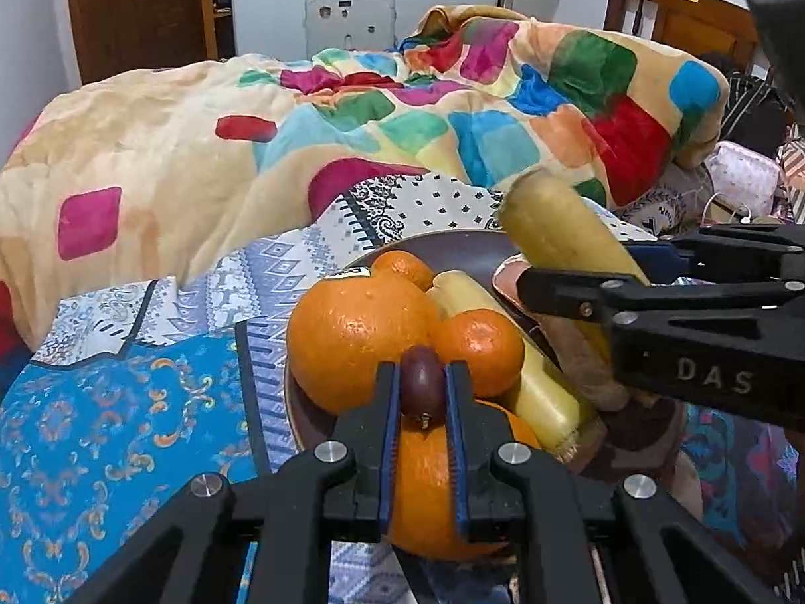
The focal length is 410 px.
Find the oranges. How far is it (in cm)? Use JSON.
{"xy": [357, 334], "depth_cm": 14.6}
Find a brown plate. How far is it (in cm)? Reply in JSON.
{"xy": [449, 244], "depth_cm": 25.7}
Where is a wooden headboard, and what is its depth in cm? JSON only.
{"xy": [682, 15], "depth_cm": 101.0}
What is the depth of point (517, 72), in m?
0.691
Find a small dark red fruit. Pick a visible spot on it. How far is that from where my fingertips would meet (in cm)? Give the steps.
Where the fingertips would meet: at (424, 377), depth: about 13.1 cm
Small dark red fruit: at (422, 385), depth: about 11.2 cm
Ahead = object depth - fingertip depth = 11.2 - 13.1 = -1.9 cm
Right of the fingertips: about -0.1 cm
Down from the fingertips: about -0.2 cm
Total distance = sqrt(ahead^2 + right^2 + down^2) = sqrt((-1.9)^2 + (-0.1)^2 + (-0.2)^2) = 1.9 cm
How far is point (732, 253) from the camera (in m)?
0.132
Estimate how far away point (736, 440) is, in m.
0.162
